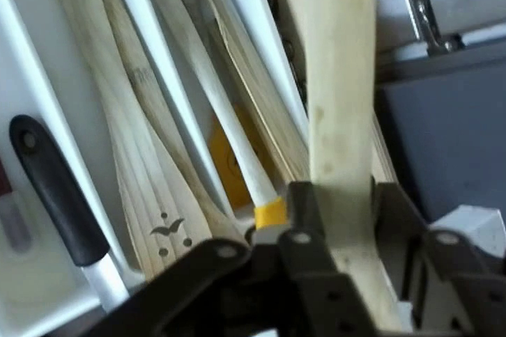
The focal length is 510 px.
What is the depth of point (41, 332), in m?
0.355
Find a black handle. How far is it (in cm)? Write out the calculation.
Position in the image: (42, 161)
Edges: (18, 115), (96, 261)
Apparent size = sqrt((96 - 18)**2 + (261 - 115)**2) = 166 px
Real size ~ 12.1 cm
Depth = focal length * real size / apparent size = 510 * 12.1 / 166 = 37.2 cm
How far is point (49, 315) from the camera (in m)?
0.367
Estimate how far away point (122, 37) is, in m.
0.392
